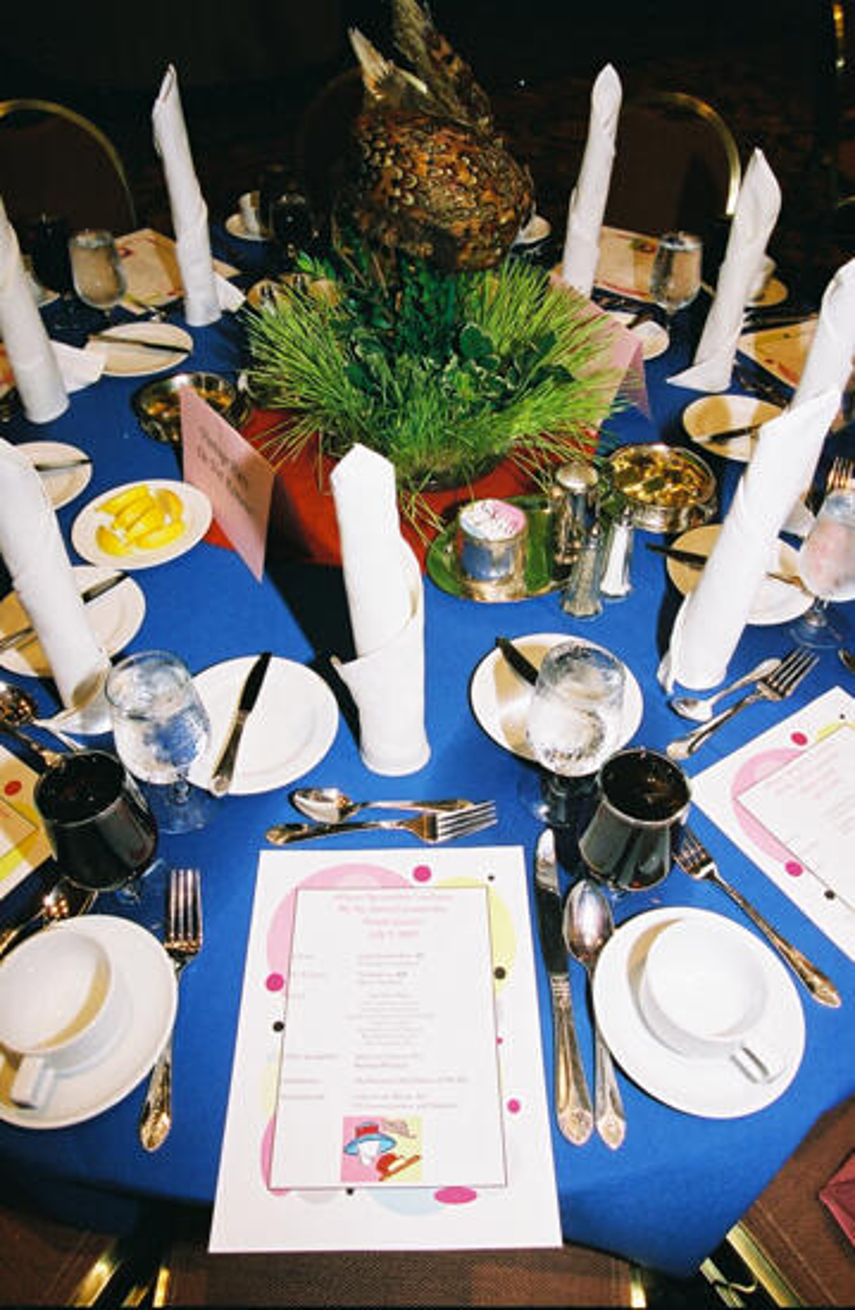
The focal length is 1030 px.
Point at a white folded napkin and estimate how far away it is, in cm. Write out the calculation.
Location: (382, 615)
Opposite edges: (363, 446), (398, 772)
Apparent span = √((398 - 363)² + (772 - 446)²) = 328 px
Real span ≈ 24.5 cm
Depth = focal length · real span / apparent span = 1030 · 24.5 / 328 = 76.9 cm
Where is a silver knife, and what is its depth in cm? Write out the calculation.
Location: (560, 999)
Opposite edges: (541, 832), (577, 1144)
Apparent span = √((577 - 541)² + (1144 - 832)²) = 314 px
Real span ≈ 21.0 cm
Depth = focal length · real span / apparent span = 1030 · 21.0 / 314 = 68.9 cm
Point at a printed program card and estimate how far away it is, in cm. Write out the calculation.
Location: (391, 1051)
Opposite edges: (377, 1246), (401, 851)
Apparent span = √((401 - 377)² + (1246 - 851)²) = 396 px
Real span ≈ 26.9 cm
Depth = focal length · real span / apparent span = 1030 · 26.9 / 396 = 70.0 cm
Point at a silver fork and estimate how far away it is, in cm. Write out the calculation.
Location: (179, 958)
Opposite edges: (151, 1149), (191, 870)
Apparent span = √((191 - 151)² + (1149 - 870)²) = 282 px
Real span ≈ 20.6 cm
Depth = focal length · real span / apparent span = 1030 · 20.6 / 282 = 75.2 cm
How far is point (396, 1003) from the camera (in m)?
0.722
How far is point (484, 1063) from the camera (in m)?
0.696
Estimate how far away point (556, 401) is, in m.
1.011
